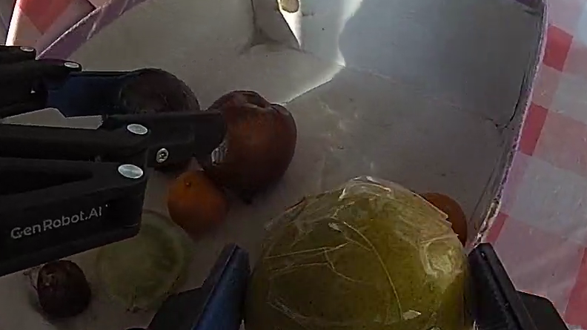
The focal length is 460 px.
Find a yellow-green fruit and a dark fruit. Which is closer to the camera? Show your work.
Yellow-green fruit: at (357, 302), depth ~ 9.3 cm
Dark fruit: at (254, 155), depth ~ 26.3 cm
Depths: 9.3 < 26.3
Closer: yellow-green fruit
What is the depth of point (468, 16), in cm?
28.7
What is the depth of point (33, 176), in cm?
9.2
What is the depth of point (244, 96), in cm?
28.2
